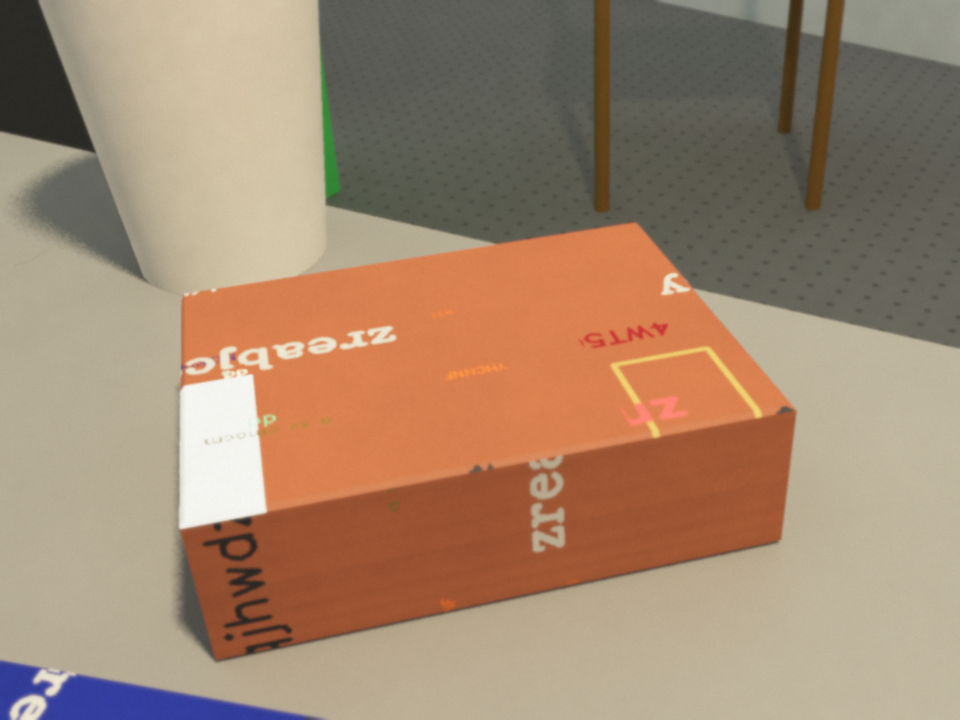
(1) Is point (408, 62) set back farther from the camera than point (870, 685)? True or false?
Solution: True
(2) What's the camera depth reading for the box at pixel (463, 435)? Give it in cm. A rough figure will do.
Solution: Approx. 17 centimetres
(3) How far back from the lens is point (436, 602)? Give it in cm. A rough figure will do.
Solution: Approx. 17 centimetres
(4) Give me the range from the camera to point (691, 329). Give it in cm. A rough figure will do.
Solution: Approx. 19 centimetres
